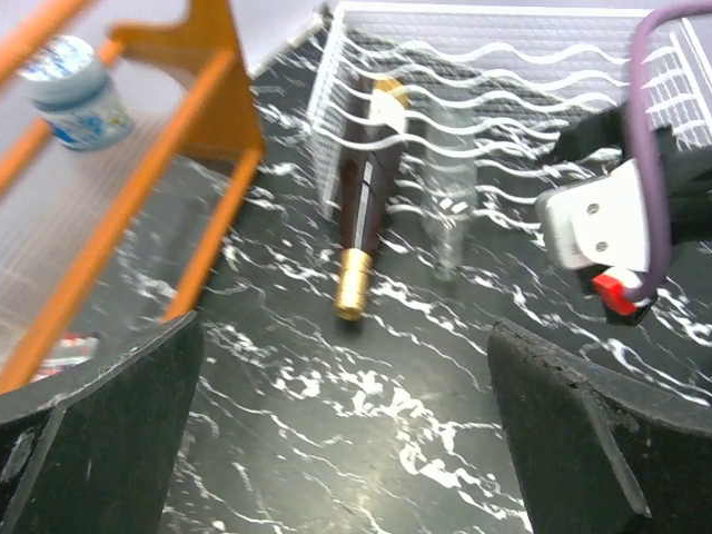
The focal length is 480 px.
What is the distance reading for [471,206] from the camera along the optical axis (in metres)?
0.503

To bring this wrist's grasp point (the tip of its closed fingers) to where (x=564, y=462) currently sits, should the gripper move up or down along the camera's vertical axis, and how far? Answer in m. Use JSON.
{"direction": "down", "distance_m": 0.021}

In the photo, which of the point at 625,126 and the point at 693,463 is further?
the point at 625,126

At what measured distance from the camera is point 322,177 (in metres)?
0.524

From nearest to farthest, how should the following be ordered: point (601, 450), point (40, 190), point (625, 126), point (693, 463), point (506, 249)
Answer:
point (693, 463) < point (601, 450) < point (625, 126) < point (40, 190) < point (506, 249)

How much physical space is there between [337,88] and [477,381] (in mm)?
331

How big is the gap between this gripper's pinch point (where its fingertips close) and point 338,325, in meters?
0.332

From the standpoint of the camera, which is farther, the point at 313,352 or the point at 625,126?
the point at 313,352

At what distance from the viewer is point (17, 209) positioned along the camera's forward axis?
15.07 inches

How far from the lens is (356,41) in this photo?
570 millimetres

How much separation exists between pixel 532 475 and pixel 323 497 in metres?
0.312

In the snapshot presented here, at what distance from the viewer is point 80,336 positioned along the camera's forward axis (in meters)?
0.450

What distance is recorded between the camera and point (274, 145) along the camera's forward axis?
2.097 feet

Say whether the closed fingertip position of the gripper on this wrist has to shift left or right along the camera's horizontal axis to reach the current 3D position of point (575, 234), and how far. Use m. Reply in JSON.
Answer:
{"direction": "right", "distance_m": 0.114}

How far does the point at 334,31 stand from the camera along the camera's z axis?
0.518 metres

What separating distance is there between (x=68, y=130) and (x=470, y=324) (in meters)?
0.398

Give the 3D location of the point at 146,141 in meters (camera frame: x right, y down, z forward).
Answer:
(-0.188, -0.112, 0.427)

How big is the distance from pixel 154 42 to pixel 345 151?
23.2 cm

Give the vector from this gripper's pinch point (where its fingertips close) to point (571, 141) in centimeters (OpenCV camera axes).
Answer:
(13.4, -9.4, 14.1)

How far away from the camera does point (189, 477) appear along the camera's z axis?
39.8 centimetres

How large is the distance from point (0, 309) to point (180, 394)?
276 mm

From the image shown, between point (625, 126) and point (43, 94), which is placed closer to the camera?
point (625, 126)

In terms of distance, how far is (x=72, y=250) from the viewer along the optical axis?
0.353 m

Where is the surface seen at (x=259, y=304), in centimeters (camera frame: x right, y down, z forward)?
(-9.9, 3.9, 49.6)

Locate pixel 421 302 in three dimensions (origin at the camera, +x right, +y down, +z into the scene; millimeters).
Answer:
(66, 36, 490)

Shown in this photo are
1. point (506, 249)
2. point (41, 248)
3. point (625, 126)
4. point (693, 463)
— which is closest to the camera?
point (693, 463)

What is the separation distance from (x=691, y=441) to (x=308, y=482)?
1.231 ft
